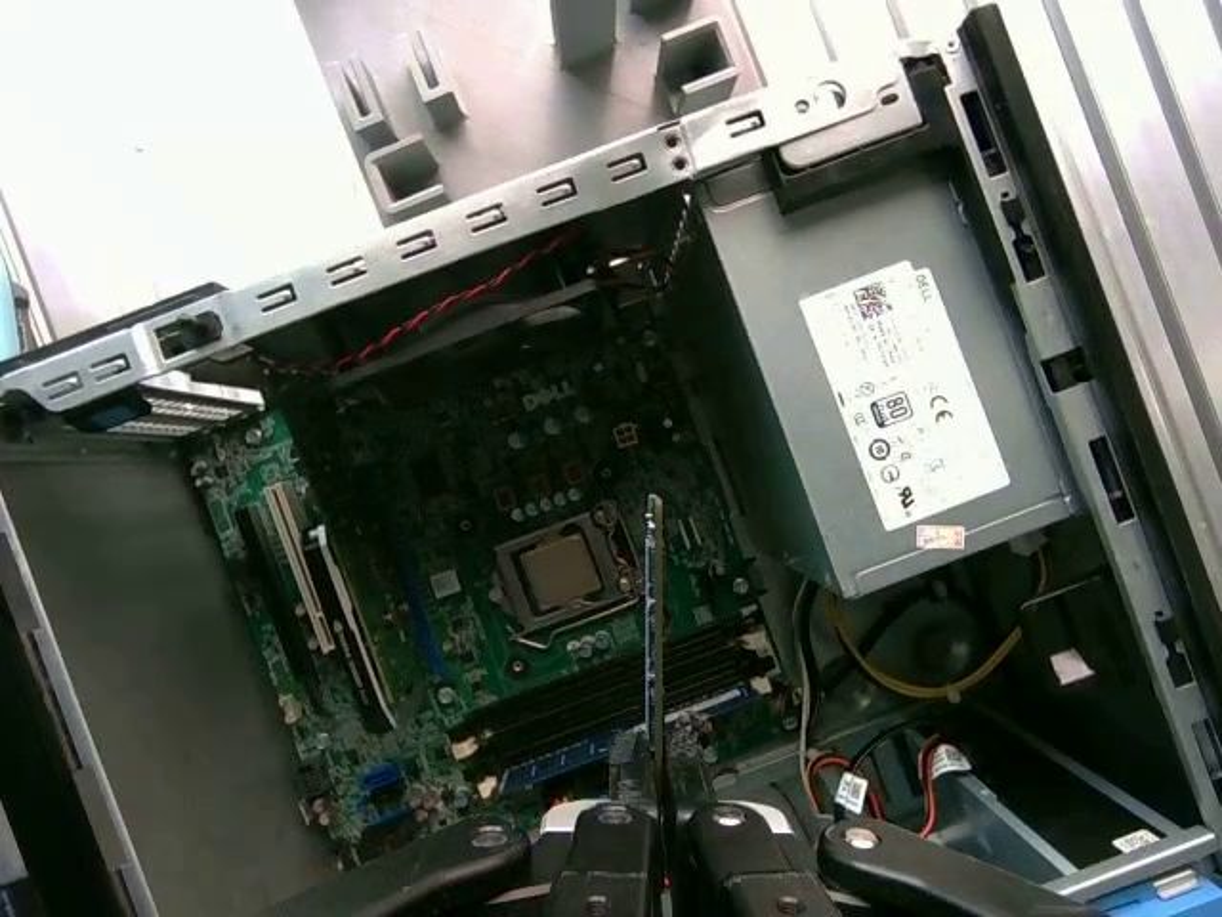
- the large white rectangular label estimated length (cm): 8
- the large white rectangular label span across (cm): 4
- camera-to-large white rectangular label distance (cm): 24
- true distance the grey metal power supply box at column 898, row 444 to the green motherboard at column 461, row 505 (cm): 22
